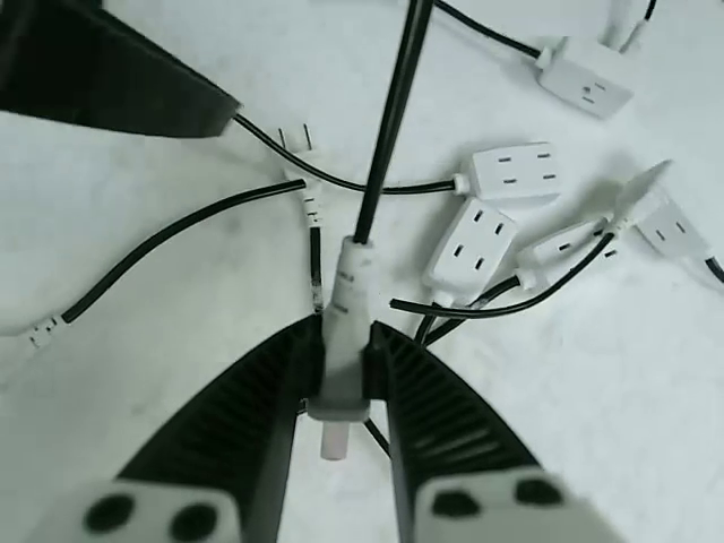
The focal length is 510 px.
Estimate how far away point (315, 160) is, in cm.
27.3
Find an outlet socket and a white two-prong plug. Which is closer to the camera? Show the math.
Outlet socket: pixel (515, 173), depth ≈ 26.9 cm
White two-prong plug: pixel (345, 284), depth ≈ 12.1 cm
Depths: 12.1 < 26.9
Closer to the camera: white two-prong plug
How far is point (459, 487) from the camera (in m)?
0.08
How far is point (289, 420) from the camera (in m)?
0.10
